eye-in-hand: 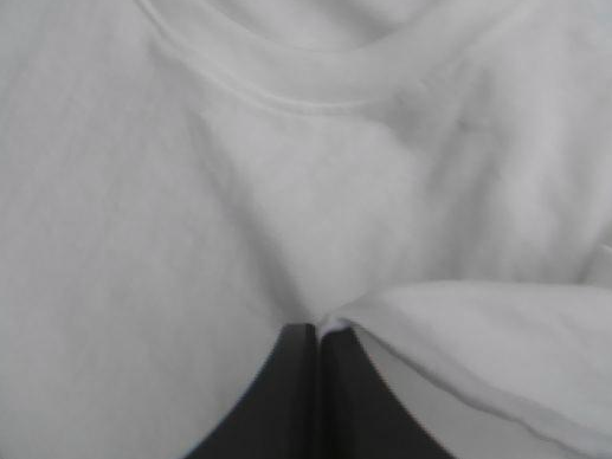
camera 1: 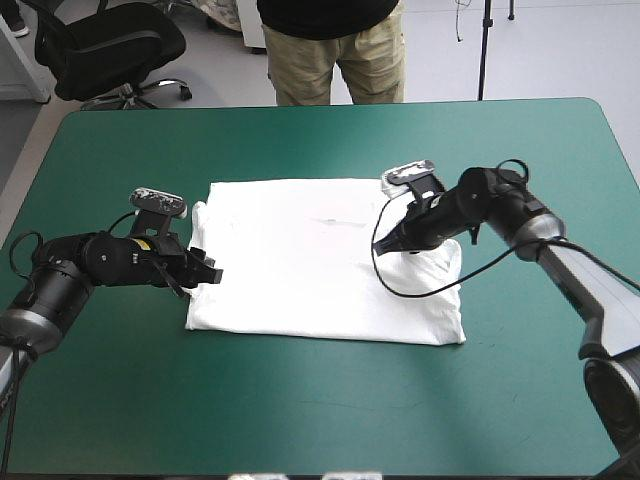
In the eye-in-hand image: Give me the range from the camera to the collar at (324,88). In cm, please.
21.6 centimetres
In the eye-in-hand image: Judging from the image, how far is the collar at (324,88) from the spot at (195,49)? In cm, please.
5.5 centimetres
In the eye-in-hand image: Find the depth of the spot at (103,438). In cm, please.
22.0 centimetres
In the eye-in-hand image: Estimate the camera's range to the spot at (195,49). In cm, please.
22.9 centimetres
